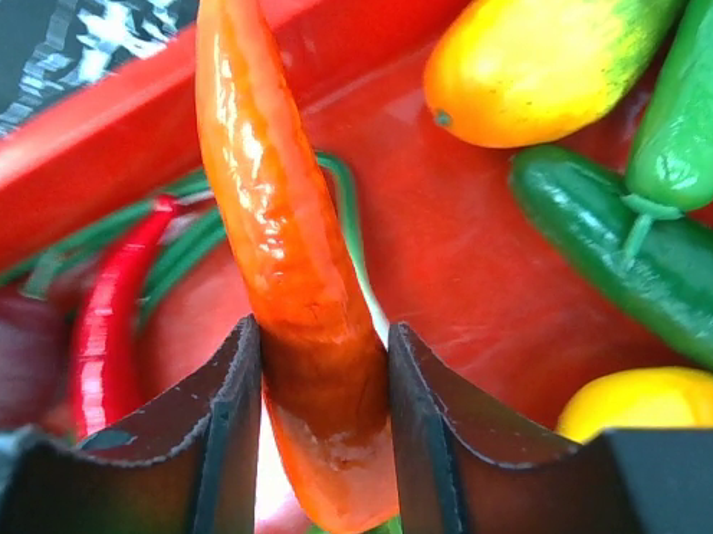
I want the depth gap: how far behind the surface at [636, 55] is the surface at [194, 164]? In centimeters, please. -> Around 4.1 centimetres
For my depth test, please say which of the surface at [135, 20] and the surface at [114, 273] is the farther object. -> The surface at [135, 20]
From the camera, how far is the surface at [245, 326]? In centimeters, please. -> Around 13.5 centimetres
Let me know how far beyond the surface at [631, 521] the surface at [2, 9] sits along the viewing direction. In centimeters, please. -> Around 22.6 centimetres
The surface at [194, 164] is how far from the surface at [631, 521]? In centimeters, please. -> Around 23.0 centimetres
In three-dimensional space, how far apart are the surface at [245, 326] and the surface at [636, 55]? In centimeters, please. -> Around 16.4 centimetres
